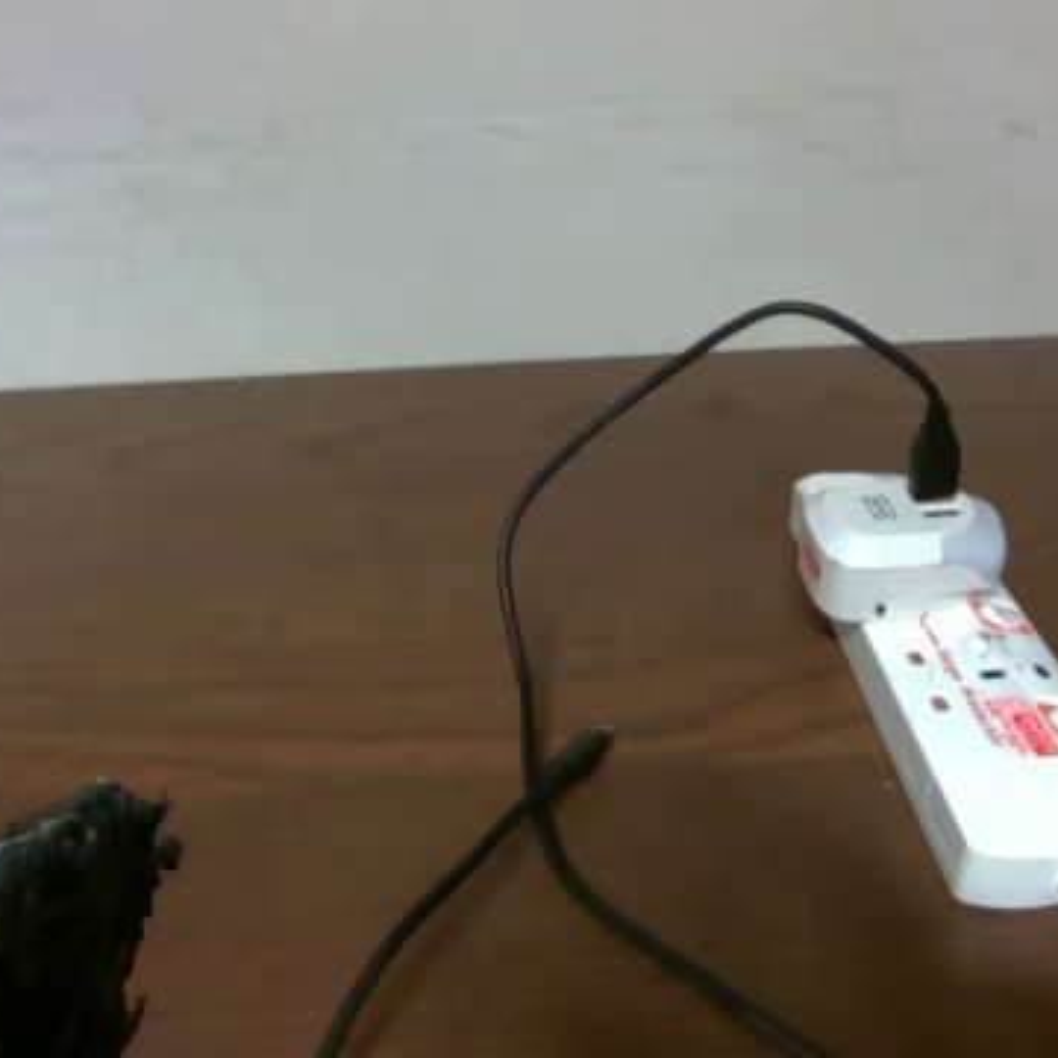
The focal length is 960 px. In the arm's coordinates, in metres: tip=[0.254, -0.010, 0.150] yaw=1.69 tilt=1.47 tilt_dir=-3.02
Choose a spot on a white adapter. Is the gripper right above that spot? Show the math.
White adapter: at (883, 536)
Spot straight below the gripper: below the picture
Gap right in the picture ~ 0.090 m
Gap up in the picture ~ 0.222 m
Picture right, in the arm's axes = (cos(yaw), sin(yaw)) = (cos(1.69), sin(1.69)) = (-0.119, 0.993)
Picture up, in the arm's axes = (-sin(yaw), cos(yaw)) = (-0.993, -0.119)
Move = gap right * picture right + gap up * picture up = 0.090 * (-0.119, 0.993) + 0.222 * (-0.993, -0.119) = (-0.231, 0.063) m
Target = tip + move = (0.254, -0.010) + (-0.231, 0.063) = (0.023, 0.053) m
Length of the move = sqrt((-0.231)**2 + 0.063**2) = 0.239 m
Lined up (within 0.02 m)? 0.239 >= 0.02, so no
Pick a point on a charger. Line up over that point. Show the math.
Charger: at (509, 589)
Spot straight below the gripper: below the picture
Gap right in the picture ~ -0.051 m
Gap up in the picture ~ 0.273 m
Picture right, in the arm's axes = (cos(yaw), sin(yaw)) = (cos(1.69), sin(1.69)) = (-0.119, 0.993)
Picture up, in the arm's axes = (-sin(yaw), cos(yaw)) = (-0.993, -0.119)
Move = gap right * picture right + gap up * picture up = -0.051 * (-0.119, 0.993) + 0.273 * (-0.993, -0.119) = (-0.265, -0.083) m
Target = tip + move = (0.254, -0.010) + (-0.265, -0.083) = (-0.011, -0.093) m
Length of the move = sqrt((-0.265)**2 + (-0.083)**2) = 0.278 m
Already lined up (within 0.02 m)? 0.278 >= 0.02, so no
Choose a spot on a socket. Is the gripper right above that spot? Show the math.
Socket: at (980, 733)
Spot straight below the gripper: below the picture
Gap right in the picture ~ 0.107 m
Gap up in the picture ~ 0.157 m
Picture right, in the arm's axes = (cos(yaw), sin(yaw)) = (cos(1.69), sin(1.69)) = (-0.119, 0.993)
Picture up, in the arm's axes = (-sin(yaw), cos(yaw)) = (-0.993, -0.119)
Move = gap right * picture right + gap up * picture up = 0.107 * (-0.119, 0.993) + 0.157 * (-0.993, -0.119) = (-0.169, 0.088) m
Target = tip + move = (0.254, -0.010) + (-0.169, 0.088) = (0.085, 0.078) m
Length of the move = sqrt((-0.169)**2 + 0.088**2) = 0.191 m
Lined up (within 0.02 m)? 0.191 >= 0.02, so no
